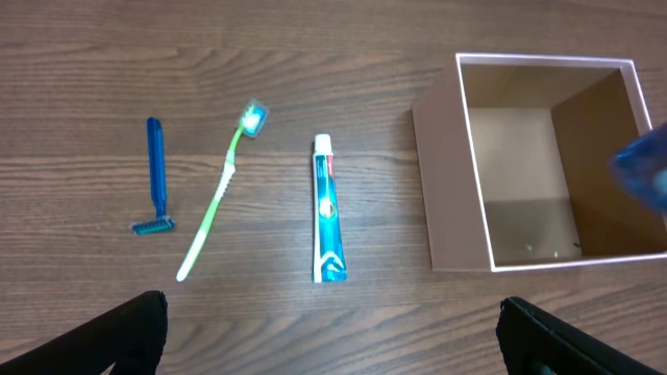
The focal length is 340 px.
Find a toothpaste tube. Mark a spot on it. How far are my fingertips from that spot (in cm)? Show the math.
Where the fingertips would meet: pixel (331, 308), depth ≈ 9.5 cm
Toothpaste tube: pixel (329, 269), depth ≈ 32.2 cm
Ahead = object depth − fingertip depth = 32.2 − 9.5 = 22.7 cm
Right of the fingertips ≈ -0.4 cm
Down from the fingertips ≈ 4.3 cm
Total distance = √(ahead² + right² + down²) = √(22.7² + (-0.4)² + 4.3²) = 23.1 cm
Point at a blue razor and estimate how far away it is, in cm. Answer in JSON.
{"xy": [163, 224], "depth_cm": 30.9}
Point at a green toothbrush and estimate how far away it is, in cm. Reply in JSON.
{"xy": [253, 118], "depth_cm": 34.3}
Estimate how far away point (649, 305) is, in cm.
38.1
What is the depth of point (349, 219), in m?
0.348
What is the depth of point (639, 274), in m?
0.388
